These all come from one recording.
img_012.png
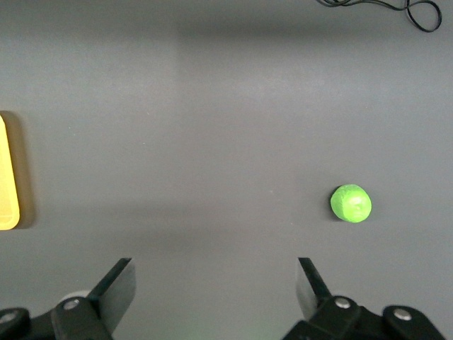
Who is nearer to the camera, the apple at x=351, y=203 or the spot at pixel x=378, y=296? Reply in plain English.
It's the apple at x=351, y=203.
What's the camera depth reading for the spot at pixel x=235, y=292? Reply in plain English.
Maybe 63.2 cm.
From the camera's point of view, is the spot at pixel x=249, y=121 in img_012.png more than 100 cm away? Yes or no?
No
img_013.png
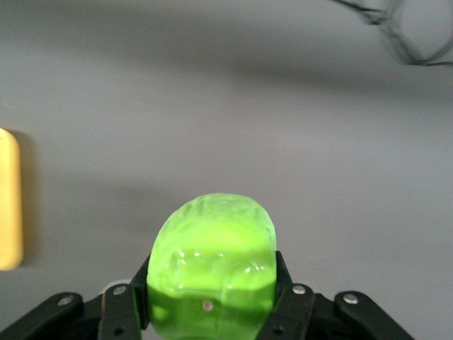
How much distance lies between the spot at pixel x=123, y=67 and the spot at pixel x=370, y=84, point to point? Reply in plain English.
I'd say 43.5 cm.
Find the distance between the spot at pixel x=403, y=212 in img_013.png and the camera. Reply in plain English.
Around 51.3 cm.
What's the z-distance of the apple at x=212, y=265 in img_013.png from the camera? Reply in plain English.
Looks like 11.7 cm.
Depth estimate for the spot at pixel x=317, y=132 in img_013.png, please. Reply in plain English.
Estimated at 49.2 cm.
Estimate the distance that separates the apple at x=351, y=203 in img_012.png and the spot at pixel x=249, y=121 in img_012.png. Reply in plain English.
Looks like 25.7 cm.
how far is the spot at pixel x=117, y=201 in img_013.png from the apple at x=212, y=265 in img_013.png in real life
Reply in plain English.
44.2 cm
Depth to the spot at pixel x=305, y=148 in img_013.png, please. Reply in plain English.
Roughly 49.6 cm.
